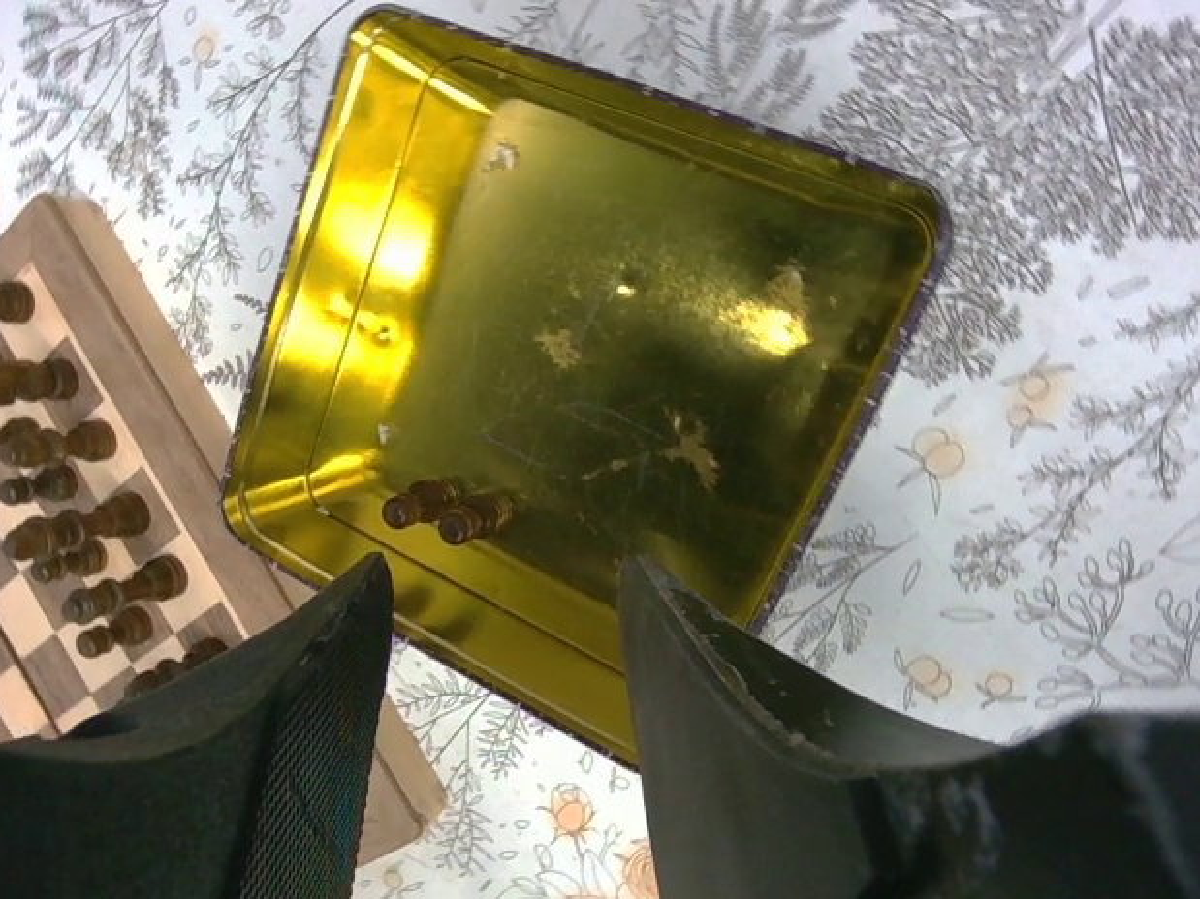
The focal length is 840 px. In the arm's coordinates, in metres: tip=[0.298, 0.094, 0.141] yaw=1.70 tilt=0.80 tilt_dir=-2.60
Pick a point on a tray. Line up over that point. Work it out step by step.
Tray: at (603, 279)
Where the gripper would land: (670, 471)
Offset right in the image ≈ -0.022 m
Offset up in the image ≈ 0.061 m
Image right, in the arm's axes = (cos(yaw), sin(yaw)) = (cos(1.70), sin(1.70)) = (-0.129, 0.992)
Image up, in the arm's axes = (-sin(yaw), cos(yaw)) = (-0.992, -0.129)
Move = offset right × image right + offset up × image up = -0.022 × (-0.129, 0.992) + 0.061 × (-0.992, -0.129) = (-0.058, -0.030) m
Target = tip + move = (0.298, 0.094) + (-0.058, -0.030) = (0.240, 0.064) m
Length of the move = √((-0.058)² + (-0.030)²) = 0.065 m
Lined up to begin with (within 0.02 m)? 0.065 ≥ 0.02, so no
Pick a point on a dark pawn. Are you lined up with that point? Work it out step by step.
Dark pawn: at (4, 301)
Where the gripper would land: (670, 471)
Offset right in the image ≈ -0.254 m
Offset up in the image ≈ 0.060 m
Image right, in the arm's axes = (cos(yaw), sin(yaw)) = (cos(1.70), sin(1.70)) = (-0.129, 0.992)
Image up, in the arm's axes = (-sin(yaw), cos(yaw)) = (-0.992, -0.129)
Move = offset right × image right + offset up × image up = -0.254 × (-0.129, 0.992) + 0.060 × (-0.992, -0.129) = (-0.027, -0.260) m
Target = tip + move = (0.298, 0.094) + (-0.027, -0.260) = (0.271, -0.166) m
Length of the move = √((-0.027)² + (-0.260)²) = 0.261 m
Lined up (within 0.02 m)? 0.261 ≥ 0.02, so no
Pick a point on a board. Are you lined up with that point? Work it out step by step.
Board: at (95, 324)
Where the gripper would land: (670, 471)
Offset right in the image ≈ -0.219 m
Offset up in the image ≈ 0.051 m
Image right, in the arm's axes = (cos(yaw), sin(yaw)) = (cos(1.70), sin(1.70)) = (-0.129, 0.992)
Image up, in the arm's axes = (-sin(yaw), cos(yaw)) = (-0.992, -0.129)
Move = offset right × image right + offset up × image up = -0.219 × (-0.129, 0.992) + 0.051 × (-0.992, -0.129) = (-0.022, -0.224) m
Target = tip + move = (0.298, 0.094) + (-0.022, -0.224) = (0.276, -0.130) m
Length of the move = √((-0.022)² + (-0.224)²) = 0.225 m
Lined up (within 0.02 m)? 0.225 ≥ 0.02, so no
